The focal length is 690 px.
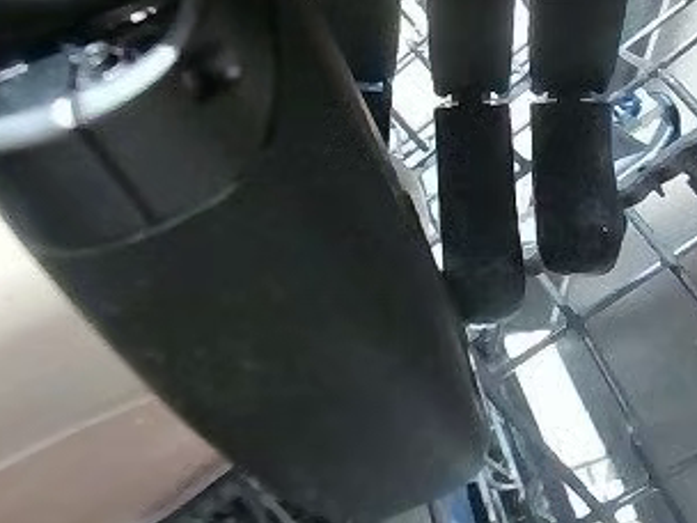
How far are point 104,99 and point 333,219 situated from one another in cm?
2.2

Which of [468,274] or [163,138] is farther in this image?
[468,274]

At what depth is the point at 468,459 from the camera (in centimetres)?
9.5

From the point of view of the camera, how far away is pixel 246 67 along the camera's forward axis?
0.178 feet

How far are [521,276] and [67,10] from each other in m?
0.101

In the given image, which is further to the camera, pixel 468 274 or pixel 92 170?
pixel 468 274

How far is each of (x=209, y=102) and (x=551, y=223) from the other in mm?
95

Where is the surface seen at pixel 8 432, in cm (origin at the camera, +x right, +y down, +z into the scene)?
(-6.6, 3.3, 14.2)

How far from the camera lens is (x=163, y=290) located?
6.2 cm

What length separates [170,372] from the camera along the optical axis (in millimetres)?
71

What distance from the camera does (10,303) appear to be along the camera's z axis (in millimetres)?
128

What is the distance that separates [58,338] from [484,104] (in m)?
0.093

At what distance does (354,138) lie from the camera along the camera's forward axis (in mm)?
66

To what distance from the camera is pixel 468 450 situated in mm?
94

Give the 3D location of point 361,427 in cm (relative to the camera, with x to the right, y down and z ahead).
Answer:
(0.2, 1.9, 7.9)

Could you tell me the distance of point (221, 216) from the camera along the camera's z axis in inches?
2.26

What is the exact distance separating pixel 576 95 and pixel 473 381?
0.066 metres

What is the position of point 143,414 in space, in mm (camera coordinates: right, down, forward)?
(-44, 33, 154)

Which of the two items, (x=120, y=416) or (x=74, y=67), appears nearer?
(x=74, y=67)

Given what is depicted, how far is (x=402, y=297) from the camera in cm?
7.4

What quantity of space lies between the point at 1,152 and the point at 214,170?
1.6 cm
